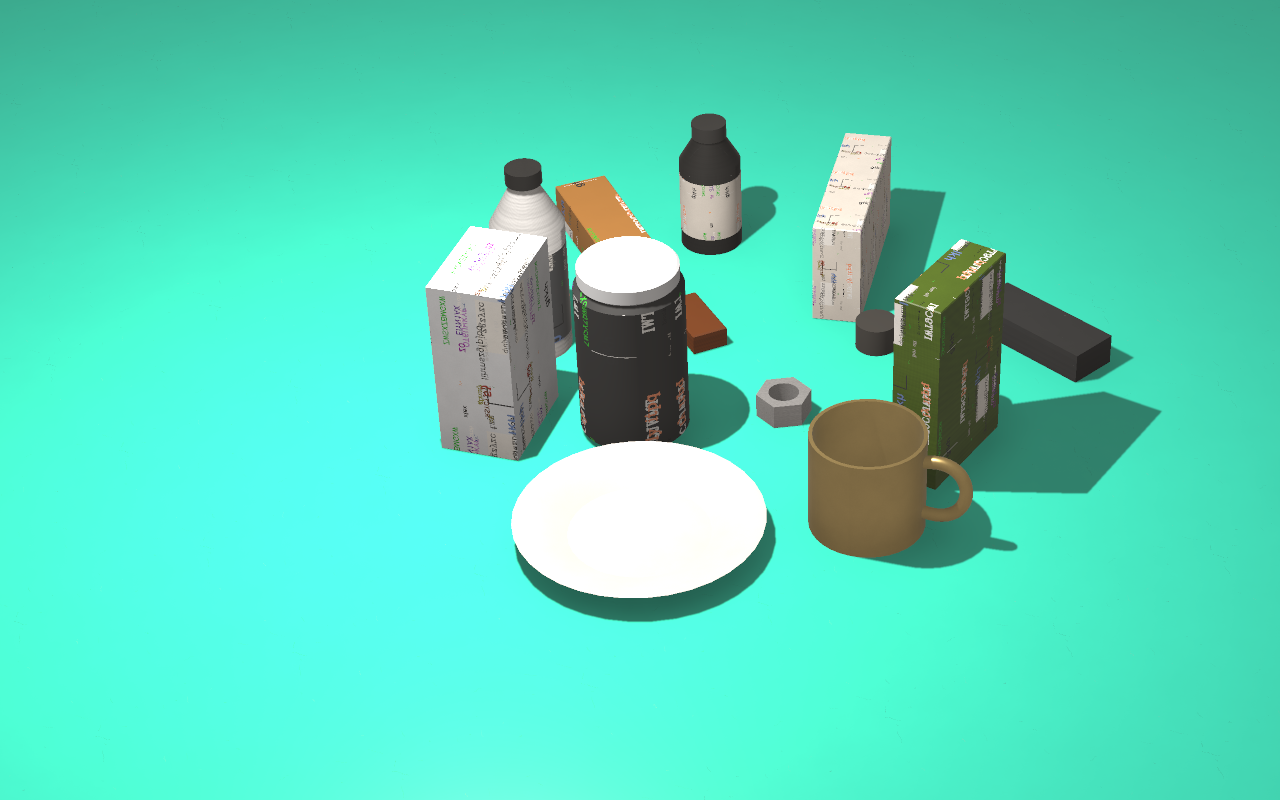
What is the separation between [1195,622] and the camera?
1826 mm

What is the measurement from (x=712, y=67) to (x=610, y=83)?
103 mm

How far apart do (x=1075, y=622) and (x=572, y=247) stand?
0.643 metres

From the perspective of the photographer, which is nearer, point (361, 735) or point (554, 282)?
point (361, 735)

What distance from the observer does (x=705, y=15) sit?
8.610 feet

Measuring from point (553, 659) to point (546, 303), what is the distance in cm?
32.6

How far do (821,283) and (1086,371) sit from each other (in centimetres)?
23.1

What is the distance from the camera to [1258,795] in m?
1.683

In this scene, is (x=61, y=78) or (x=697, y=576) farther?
(x=61, y=78)

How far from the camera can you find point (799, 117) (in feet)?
8.018

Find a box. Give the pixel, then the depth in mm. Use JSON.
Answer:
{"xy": [851, 227], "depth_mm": 2108}

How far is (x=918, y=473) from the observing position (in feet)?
6.159

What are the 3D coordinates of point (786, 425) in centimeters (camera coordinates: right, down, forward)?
(11.6, 2.0, 203.7)

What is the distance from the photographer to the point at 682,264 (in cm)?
224.0

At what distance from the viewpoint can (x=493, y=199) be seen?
2342 mm

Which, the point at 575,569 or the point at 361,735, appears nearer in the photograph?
the point at 361,735

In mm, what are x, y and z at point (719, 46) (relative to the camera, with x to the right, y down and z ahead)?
(79, -352, 2568)

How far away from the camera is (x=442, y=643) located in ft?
6.037
